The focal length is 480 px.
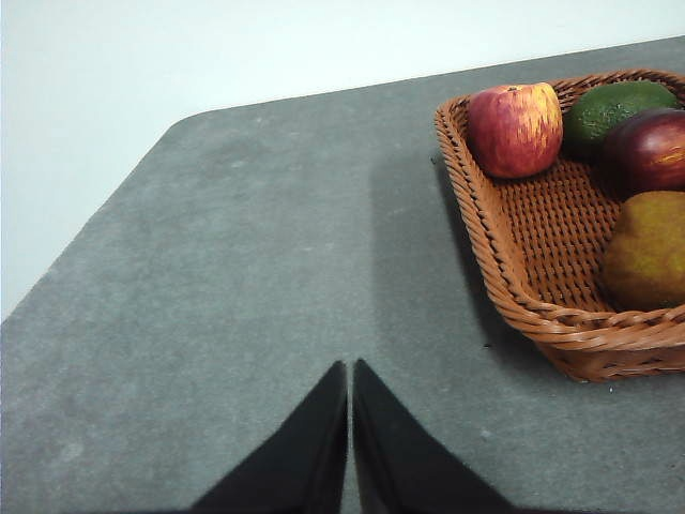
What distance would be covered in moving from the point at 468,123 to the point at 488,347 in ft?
0.64

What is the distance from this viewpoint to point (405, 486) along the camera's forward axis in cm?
7.1

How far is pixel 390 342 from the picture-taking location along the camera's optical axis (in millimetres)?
283

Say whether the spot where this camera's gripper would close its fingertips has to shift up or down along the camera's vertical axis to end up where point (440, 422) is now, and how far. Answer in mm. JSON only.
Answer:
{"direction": "down", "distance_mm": 50}

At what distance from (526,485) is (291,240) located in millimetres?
248

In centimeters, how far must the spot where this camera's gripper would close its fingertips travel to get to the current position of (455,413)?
13.4

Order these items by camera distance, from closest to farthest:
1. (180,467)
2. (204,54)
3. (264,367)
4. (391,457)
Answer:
(391,457)
(180,467)
(264,367)
(204,54)

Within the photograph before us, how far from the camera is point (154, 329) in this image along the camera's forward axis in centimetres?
32.8

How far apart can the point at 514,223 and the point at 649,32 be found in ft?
1.73

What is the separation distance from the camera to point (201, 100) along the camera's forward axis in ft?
2.33

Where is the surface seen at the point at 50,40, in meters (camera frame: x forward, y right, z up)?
(0.665, -0.410, 0.297)

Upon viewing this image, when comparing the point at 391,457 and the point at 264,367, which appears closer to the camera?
the point at 391,457

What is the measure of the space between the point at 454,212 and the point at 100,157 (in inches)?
24.09

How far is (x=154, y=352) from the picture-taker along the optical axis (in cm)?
30.8

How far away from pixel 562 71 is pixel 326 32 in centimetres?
31.1

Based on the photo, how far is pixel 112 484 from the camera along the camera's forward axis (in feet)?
0.78

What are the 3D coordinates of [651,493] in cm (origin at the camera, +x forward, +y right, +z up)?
(19.4, 12.0, -9.4)

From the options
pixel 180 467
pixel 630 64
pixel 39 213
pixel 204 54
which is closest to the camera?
pixel 180 467

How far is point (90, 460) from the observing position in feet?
0.82

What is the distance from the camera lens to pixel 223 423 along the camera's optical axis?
25.6cm

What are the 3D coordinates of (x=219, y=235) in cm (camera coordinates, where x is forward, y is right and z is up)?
(41.7, -11.2, 1.9)

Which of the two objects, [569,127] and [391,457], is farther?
[569,127]

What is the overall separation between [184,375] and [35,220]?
26.97 inches

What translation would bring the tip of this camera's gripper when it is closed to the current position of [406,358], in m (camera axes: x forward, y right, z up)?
(0.149, 0.030, -0.027)

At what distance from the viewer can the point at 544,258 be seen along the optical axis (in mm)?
308

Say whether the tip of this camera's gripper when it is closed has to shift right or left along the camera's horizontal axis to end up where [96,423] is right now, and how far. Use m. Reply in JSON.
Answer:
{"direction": "left", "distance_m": 0.141}
